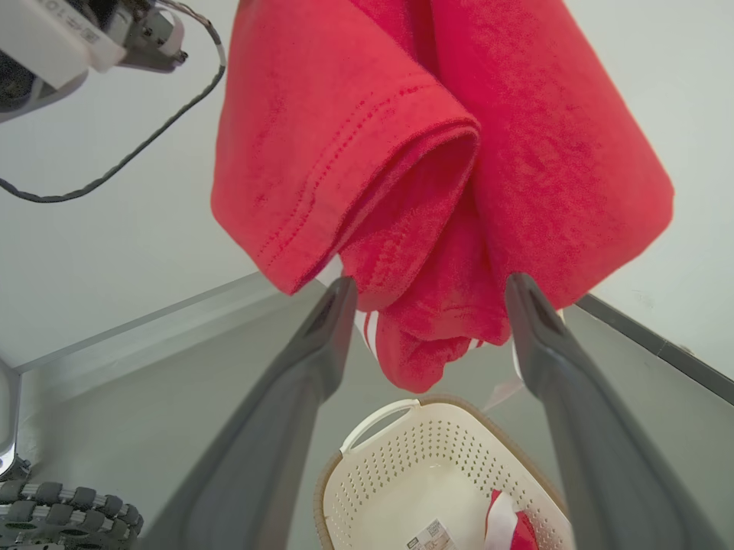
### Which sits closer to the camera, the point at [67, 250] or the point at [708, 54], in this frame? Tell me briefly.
Closer: the point at [708, 54]

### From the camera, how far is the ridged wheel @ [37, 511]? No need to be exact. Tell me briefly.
About 40 cm.

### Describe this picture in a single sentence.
Red fabric with some white trim hangs in front of two dark gripper fingers, above a pale perforated basket, with part of a wheel and some robotic hardware visible at the left.

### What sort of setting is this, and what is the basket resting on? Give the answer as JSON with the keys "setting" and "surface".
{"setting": "indoors, in a corner with plain pale walls", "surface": "smooth grey floor"}

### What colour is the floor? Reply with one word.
Grey

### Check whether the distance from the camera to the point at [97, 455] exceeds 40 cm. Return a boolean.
True

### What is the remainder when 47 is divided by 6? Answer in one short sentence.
The remainder is 5.

